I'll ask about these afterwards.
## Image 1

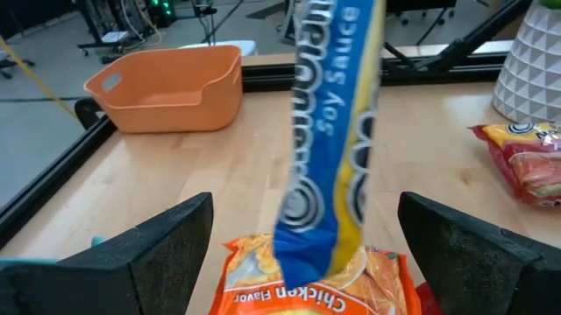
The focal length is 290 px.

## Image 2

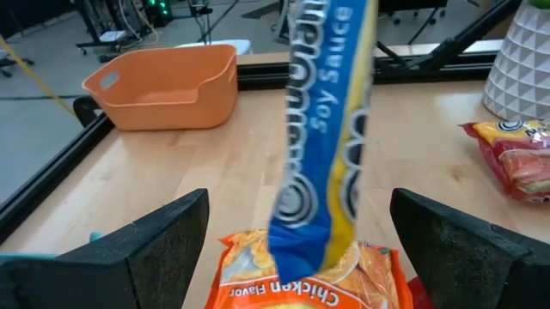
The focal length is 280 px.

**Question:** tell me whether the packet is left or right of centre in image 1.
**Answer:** right

